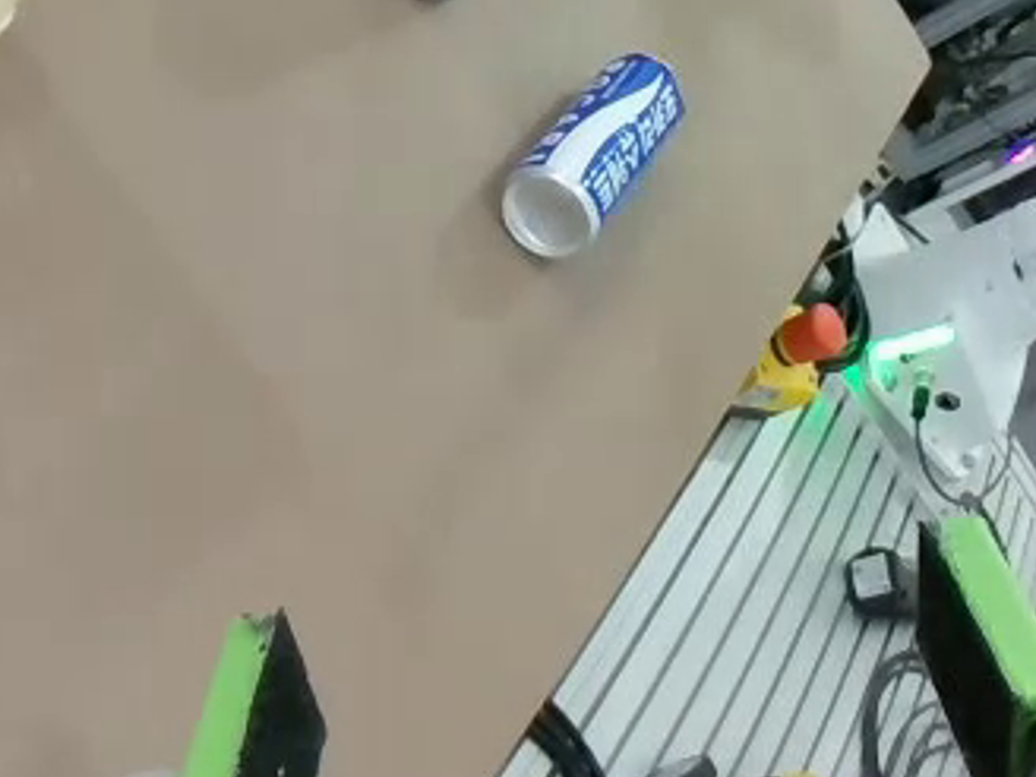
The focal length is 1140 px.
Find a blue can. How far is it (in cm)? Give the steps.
Location: (601, 143)
Endpoints: (555, 124), (631, 185)
Span in the image = √((631 − 555)² + (185 − 124)²) = 97 px
Actual span ≈ 4.8 cm
Distance from the camera = focal length × actual span / span in the image = 1140 × 4.8 / 97 = 56.4 cm
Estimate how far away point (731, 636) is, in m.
0.729
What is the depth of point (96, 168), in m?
0.400
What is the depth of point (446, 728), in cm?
42.6
